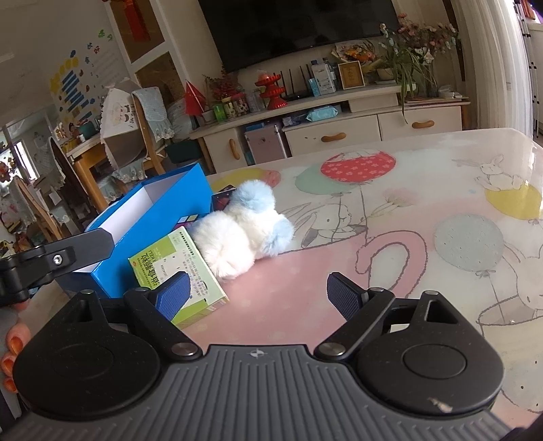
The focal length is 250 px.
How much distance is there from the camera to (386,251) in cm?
24.9

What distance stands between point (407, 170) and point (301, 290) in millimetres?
282

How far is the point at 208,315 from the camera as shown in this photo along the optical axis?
258mm

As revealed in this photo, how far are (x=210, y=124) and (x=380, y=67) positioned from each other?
1.194 meters

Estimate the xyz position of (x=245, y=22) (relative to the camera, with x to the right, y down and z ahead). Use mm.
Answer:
(-93, -1229, 1270)

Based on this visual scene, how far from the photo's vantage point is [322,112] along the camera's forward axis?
1302 mm

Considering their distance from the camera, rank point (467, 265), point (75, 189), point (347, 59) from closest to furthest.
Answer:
point (467, 265) → point (347, 59) → point (75, 189)

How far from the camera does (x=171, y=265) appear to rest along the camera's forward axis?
23.0cm

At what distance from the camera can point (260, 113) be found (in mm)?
1386

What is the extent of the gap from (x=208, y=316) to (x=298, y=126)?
128.8 cm

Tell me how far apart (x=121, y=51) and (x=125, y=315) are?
239.4cm

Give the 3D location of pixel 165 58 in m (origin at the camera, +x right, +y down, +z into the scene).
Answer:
(-0.740, -1.224, 1.592)

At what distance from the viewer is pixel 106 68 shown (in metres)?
1.739

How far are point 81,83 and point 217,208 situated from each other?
2.761m

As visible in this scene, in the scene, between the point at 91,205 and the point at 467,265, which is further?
the point at 91,205

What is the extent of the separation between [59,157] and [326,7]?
78.66 inches

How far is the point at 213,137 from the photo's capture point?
1568mm

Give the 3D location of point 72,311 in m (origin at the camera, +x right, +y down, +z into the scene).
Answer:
(-0.062, 0.032, 0.062)

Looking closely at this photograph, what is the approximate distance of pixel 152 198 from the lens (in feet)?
1.665

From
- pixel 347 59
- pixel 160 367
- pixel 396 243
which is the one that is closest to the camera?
pixel 160 367

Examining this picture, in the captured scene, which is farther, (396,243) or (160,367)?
(396,243)

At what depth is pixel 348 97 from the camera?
1209mm

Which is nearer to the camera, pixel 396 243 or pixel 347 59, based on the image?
pixel 396 243
